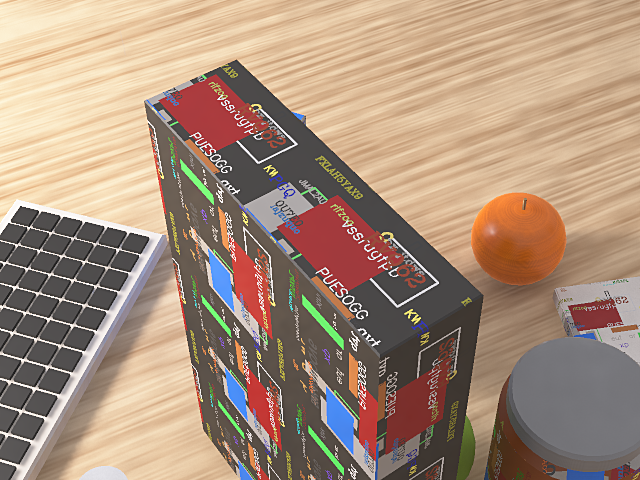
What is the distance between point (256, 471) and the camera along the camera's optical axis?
0.665m

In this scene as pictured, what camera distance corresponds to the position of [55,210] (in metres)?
0.860

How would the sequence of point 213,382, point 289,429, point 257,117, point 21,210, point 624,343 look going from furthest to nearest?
point 21,210
point 624,343
point 213,382
point 289,429
point 257,117

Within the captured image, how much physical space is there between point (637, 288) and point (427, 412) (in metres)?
0.377

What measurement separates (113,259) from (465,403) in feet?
1.322

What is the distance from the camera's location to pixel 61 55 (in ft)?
3.321

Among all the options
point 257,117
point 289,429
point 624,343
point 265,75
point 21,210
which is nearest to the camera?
point 257,117

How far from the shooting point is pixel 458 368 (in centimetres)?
46.6

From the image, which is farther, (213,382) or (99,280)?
(99,280)

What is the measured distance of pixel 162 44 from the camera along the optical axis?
102.1 centimetres

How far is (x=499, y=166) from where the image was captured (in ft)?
2.966

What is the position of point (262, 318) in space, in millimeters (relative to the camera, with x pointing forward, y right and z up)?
(518, -27, -37)

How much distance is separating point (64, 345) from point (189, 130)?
318mm

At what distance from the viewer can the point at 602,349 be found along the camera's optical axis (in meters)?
0.617

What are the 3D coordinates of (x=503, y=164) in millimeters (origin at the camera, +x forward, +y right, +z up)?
(906, 153, 63)

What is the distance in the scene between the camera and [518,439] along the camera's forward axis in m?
0.598

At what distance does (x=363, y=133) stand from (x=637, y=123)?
0.236 m

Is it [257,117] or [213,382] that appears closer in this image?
[257,117]

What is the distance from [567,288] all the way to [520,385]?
21.6 centimetres

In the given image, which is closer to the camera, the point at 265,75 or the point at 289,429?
the point at 289,429

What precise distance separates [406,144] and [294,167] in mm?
448

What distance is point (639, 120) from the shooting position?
3.080 feet

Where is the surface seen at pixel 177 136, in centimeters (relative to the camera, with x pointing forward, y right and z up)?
(50.3, -6.6, 4.8)
